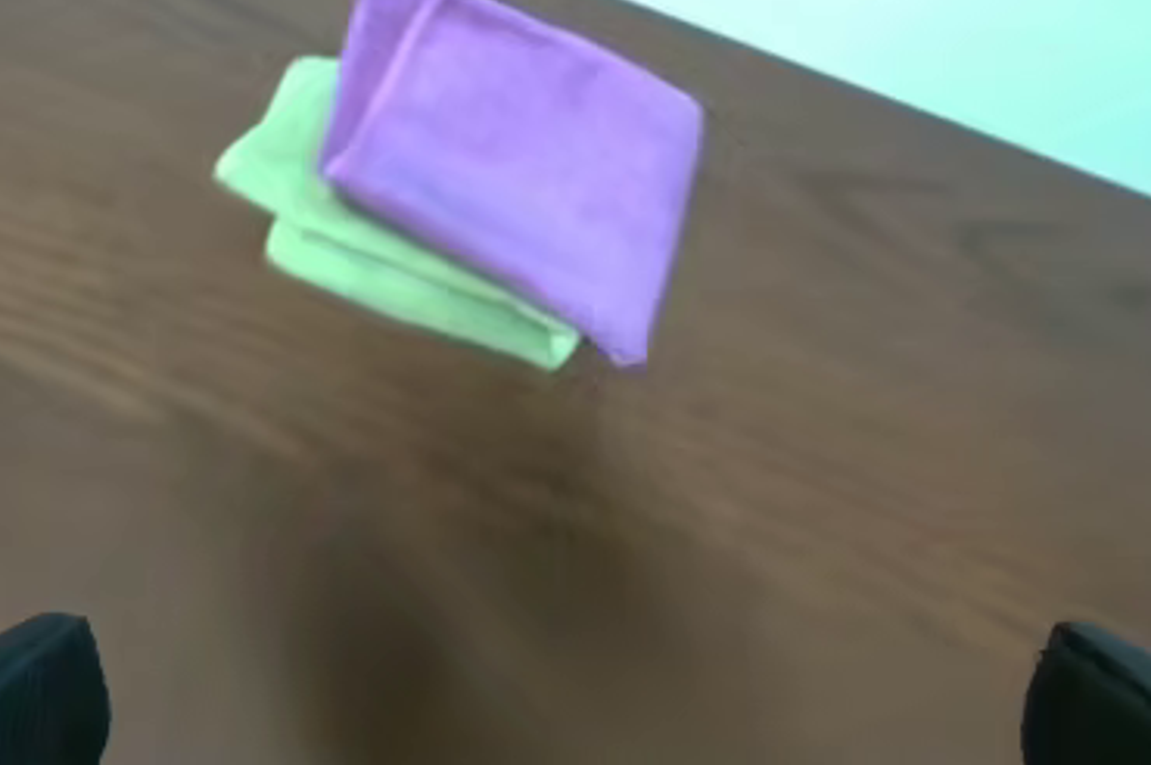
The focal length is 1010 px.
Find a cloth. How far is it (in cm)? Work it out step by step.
Position in the image: (508, 141)
Endpoints: (343, 52), (676, 242)
Size in pixels = √((676 - 343)² + (242 - 52)²) = 383 px
Actual size ≈ 15.3 cm
Distance = focal length · actual size / size in pixels = 1010 · 15.3 / 383 = 40.3 cm
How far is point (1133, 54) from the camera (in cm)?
60.6
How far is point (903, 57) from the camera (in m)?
0.621
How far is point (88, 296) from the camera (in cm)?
38.6
